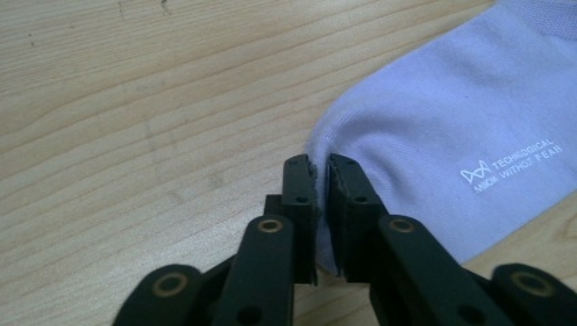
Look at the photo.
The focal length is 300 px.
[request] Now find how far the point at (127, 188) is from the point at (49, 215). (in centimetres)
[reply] 3 cm
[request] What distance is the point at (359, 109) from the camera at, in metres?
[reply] 0.10 m
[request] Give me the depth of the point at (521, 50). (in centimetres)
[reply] 12 cm
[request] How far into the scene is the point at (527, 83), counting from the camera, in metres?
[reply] 0.12 m
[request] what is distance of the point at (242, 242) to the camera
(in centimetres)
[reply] 7 cm
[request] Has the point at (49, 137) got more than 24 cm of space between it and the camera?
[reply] no
